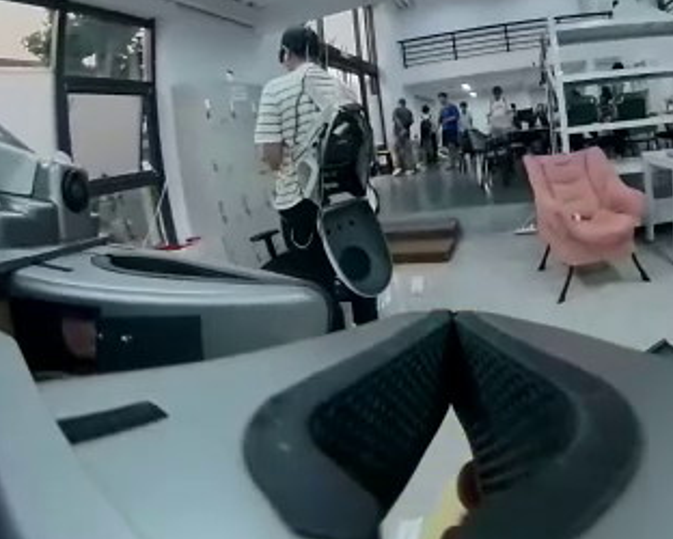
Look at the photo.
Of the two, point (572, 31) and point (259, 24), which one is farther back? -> point (259, 24)
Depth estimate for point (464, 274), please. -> ~2.4 m
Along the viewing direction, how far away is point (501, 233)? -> ~3.0 m
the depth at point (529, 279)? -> ~2.1 m
